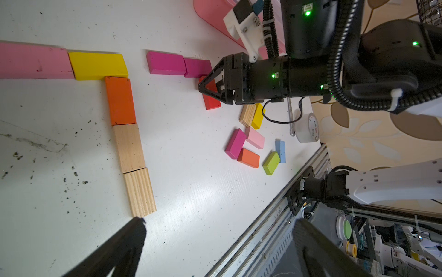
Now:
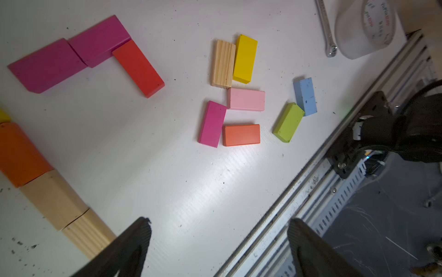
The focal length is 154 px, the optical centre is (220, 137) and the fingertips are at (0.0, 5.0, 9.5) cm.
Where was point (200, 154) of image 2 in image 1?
[223, 160]
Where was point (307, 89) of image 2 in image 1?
[282, 147]
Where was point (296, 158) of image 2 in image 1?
[271, 189]
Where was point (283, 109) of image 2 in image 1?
[269, 154]
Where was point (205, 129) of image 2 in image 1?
[233, 144]
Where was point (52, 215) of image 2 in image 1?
[124, 158]
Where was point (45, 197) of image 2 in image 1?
[127, 140]
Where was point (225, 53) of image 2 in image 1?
[251, 107]
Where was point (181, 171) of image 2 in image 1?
[210, 167]
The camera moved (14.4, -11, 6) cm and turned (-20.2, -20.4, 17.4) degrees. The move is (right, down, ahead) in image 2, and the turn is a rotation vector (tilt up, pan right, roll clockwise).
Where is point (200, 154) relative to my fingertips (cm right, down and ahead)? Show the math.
Match in image 1: (223, 160)
Lens distortion: small
Without the rotation = (223, 160) rotated by (20.2, 20.4, -17.4) degrees = (280, 94)
Shift in x = 280 - 200 = 80 px
Pixels from centre = 280 - 220 = 60 px
Depth = (focal length * move right - pixels from centre * move ahead) / shift = (154 * 14.4 - 60 * 6) / 80 = (2217.6 - 360) / 80 = 1857.6 / 80 = 23.2 cm
Right of the camera ≈ -3.0 cm
Down from the camera ≈ 2.4 cm
From the fingertips = (right, down, depth) - fingertips = (-3.0, 2.4, 23.2) - (0.0, 5.0, 9.5) = (-3.0, -2.6, 13.7) cm
Is that point where the fingertips would close? no
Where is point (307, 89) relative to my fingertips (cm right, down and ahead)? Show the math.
Match in image 1: (282, 147)
Lens distortion: small
Without the rotation = (282, 147) rotated by (20.2, 20.4, -17.4) degrees = (359, 50)
Shift in x = 359 - 307 = 52 px
Pixels from centre = 359 - 220 = 139 px
Depth = (focal length * move right - pixels from centre * move ahead) / shift = (154 * 14.4 - 139 * 6) / 52 = (2217.6 - 834) / 52 = 1383.6 / 52 = 26.6 cm
Right of the camera ≈ 15.1 cm
Down from the camera ≈ -7.8 cm
From the fingertips = (right, down, depth) - fingertips = (15.1, -7.8, 26.6) - (0.0, 5.0, 9.5) = (15.1, -12.8, 17.1) cm
Is that point where the fingertips would close? no
